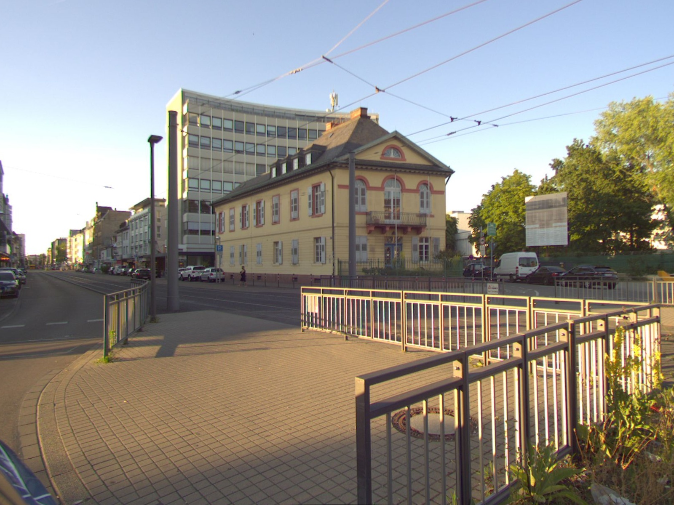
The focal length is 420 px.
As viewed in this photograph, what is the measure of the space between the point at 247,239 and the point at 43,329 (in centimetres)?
3338

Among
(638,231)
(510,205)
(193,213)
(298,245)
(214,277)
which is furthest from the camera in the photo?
(510,205)

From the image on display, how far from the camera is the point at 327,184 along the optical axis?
105 ft

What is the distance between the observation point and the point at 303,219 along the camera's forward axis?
115ft

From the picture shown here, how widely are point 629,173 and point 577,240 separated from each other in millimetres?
10004

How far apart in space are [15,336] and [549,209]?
5236cm

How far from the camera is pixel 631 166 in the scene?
186ft

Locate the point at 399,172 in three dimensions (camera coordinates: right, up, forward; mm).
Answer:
(4921, 6067, 32734)

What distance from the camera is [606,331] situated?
860 centimetres

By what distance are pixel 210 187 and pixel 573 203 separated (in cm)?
5078

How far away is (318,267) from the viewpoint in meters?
33.0

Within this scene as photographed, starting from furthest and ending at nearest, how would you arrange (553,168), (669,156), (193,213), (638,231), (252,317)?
(193,213), (553,168), (638,231), (669,156), (252,317)

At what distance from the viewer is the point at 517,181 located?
7510 centimetres

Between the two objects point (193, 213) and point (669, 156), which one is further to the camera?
point (193, 213)

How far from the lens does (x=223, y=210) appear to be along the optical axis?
4958cm

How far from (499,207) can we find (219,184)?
47.3 m

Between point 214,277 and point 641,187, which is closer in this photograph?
point 214,277

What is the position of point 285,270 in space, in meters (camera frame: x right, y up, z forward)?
(-4.57, -1.58, 37.26)

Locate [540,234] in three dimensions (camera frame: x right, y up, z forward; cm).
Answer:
(2466, 215, 5074)

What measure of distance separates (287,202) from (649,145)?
45889mm

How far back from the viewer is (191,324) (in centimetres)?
1039

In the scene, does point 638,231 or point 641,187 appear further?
point 638,231

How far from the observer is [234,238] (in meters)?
46.8
